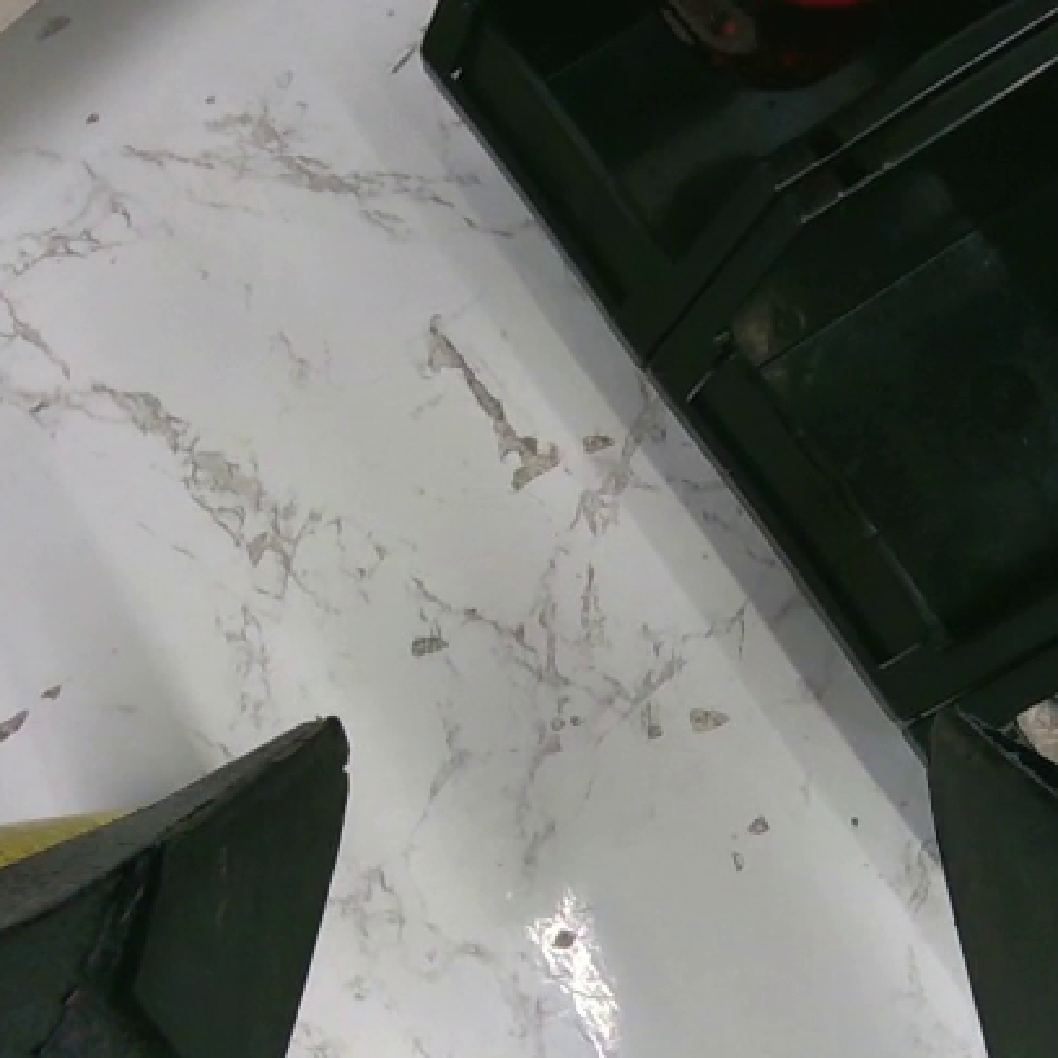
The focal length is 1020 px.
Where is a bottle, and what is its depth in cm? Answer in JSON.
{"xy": [776, 40], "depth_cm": 33.1}
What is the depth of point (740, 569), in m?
0.304
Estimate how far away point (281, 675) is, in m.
0.302
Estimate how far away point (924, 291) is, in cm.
31.4
